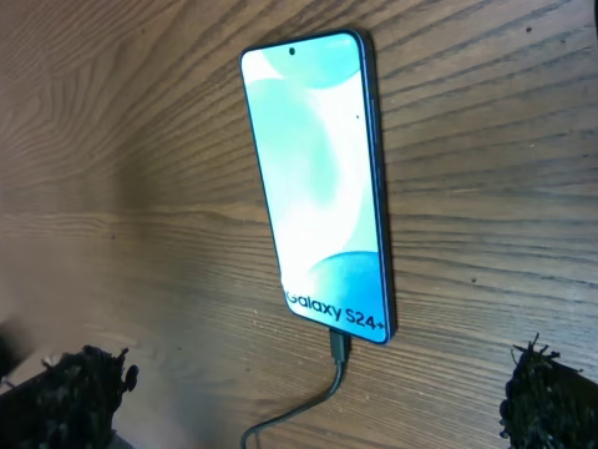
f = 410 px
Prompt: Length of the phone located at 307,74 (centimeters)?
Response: close to 15.5 cm

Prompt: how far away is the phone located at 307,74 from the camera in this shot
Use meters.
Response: Its depth is about 0.184 m.

